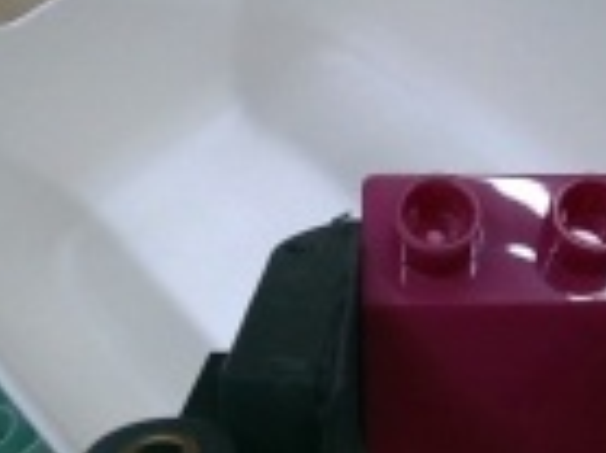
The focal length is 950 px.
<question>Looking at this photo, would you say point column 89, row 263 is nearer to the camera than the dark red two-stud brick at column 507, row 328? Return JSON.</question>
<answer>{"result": false}</answer>
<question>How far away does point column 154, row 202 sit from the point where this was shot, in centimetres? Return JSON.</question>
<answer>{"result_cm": 35.0}</answer>
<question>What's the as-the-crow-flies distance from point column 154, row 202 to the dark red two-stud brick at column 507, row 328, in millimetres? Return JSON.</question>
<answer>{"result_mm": 270}</answer>
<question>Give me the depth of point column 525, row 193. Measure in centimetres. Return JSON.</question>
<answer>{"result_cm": 10.1}</answer>
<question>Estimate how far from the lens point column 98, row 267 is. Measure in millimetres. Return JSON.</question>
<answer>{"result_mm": 339}</answer>
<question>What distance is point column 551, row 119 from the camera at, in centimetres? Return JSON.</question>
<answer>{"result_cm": 31.4}</answer>
